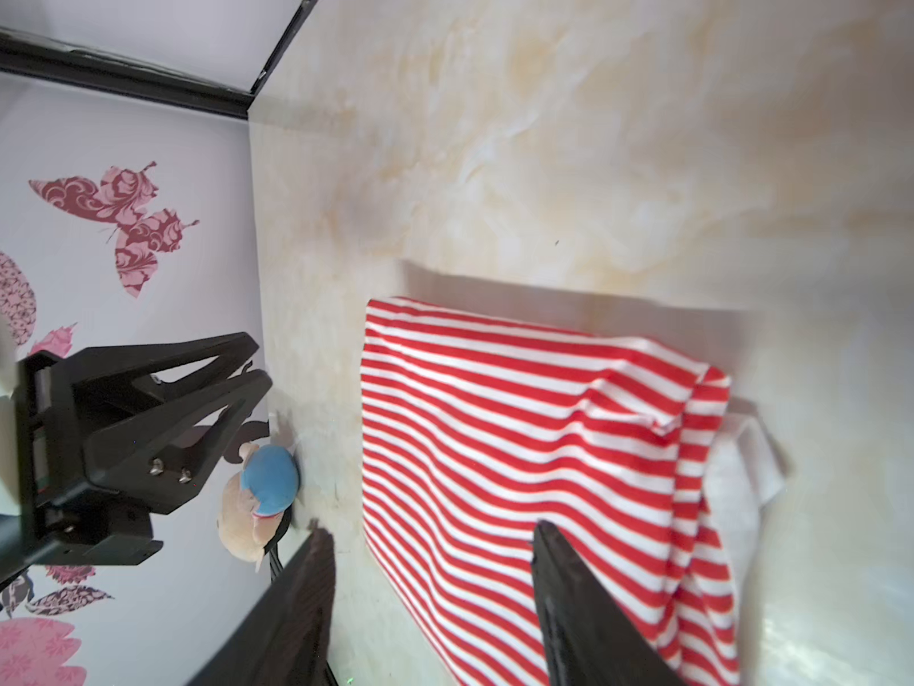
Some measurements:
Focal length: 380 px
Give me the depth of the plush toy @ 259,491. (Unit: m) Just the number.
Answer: 0.493
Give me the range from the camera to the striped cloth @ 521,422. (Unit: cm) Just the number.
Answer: 17.1
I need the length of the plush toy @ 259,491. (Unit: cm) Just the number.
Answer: 15.5
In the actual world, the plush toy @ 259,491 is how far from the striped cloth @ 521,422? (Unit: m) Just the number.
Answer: 0.445
